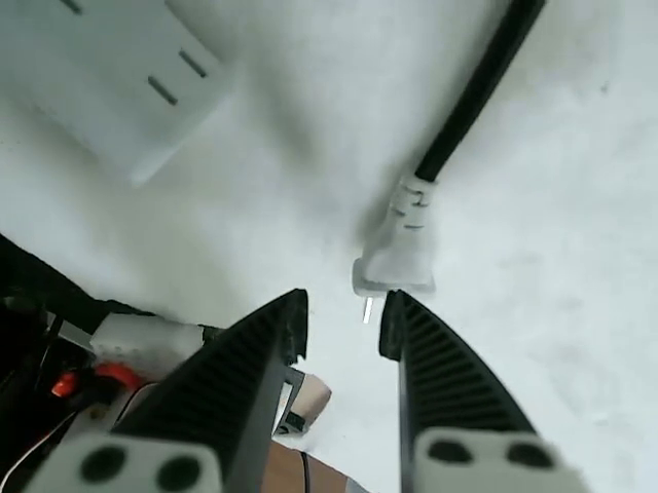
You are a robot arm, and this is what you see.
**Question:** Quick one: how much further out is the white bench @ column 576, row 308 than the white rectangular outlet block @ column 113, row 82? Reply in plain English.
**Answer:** The camera's distance to the white bench @ column 576, row 308 is greater than its distance to the white rectangular outlet block @ column 113, row 82 by 5.0 centimeters.

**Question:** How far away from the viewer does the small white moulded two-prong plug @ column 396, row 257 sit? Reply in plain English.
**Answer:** In this image, the depth of the small white moulded two-prong plug @ column 396, row 257 is roughly 13.5 centimeters.

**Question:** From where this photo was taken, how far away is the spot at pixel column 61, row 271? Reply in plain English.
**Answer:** The spot at pixel column 61, row 271 lies at roughly 20.5 centimeters from the camera.

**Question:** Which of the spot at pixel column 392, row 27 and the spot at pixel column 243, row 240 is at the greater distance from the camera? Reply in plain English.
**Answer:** Given the spot at pixel column 392, row 27 and the spot at pixel column 243, row 240, the farther one from the lens is the spot at pixel column 243, row 240.

